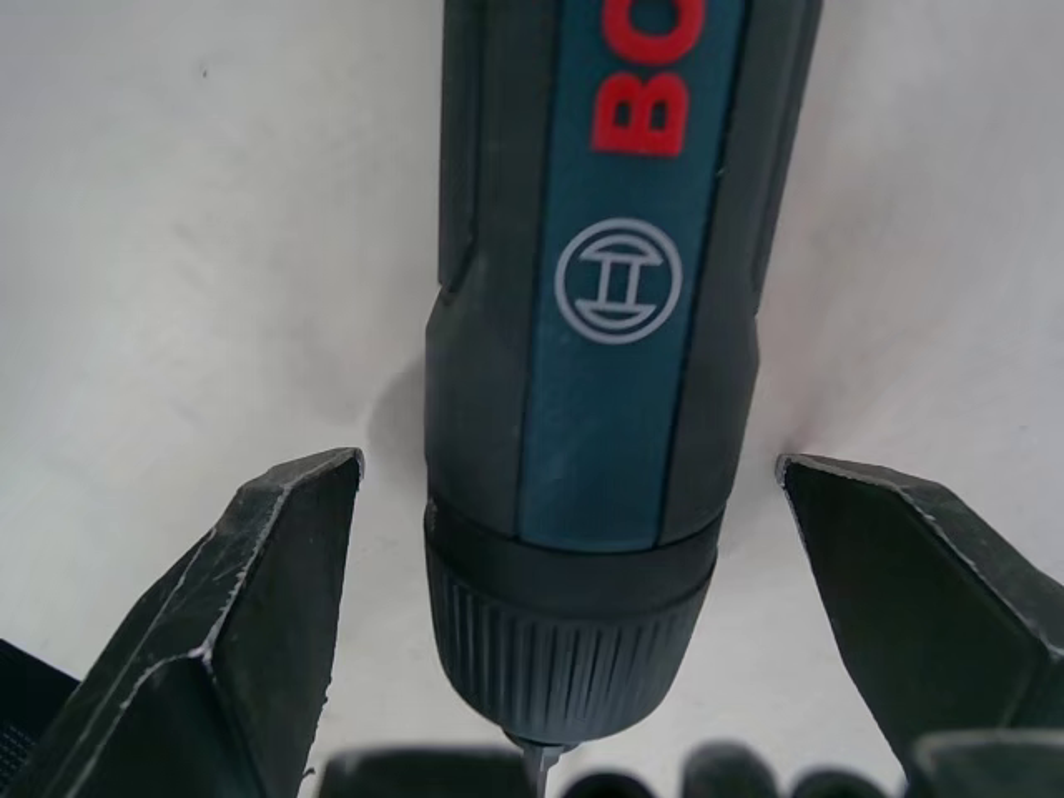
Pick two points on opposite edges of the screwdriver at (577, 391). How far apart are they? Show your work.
True size ~ 3.9 cm
Endpoints: (427, 383), (749, 401)
Apparent size = sqrt((749 - 427)**2 + (401 - 383)**2) = 323 px
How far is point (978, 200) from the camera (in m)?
0.082
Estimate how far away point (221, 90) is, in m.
0.083
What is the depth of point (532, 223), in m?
0.064
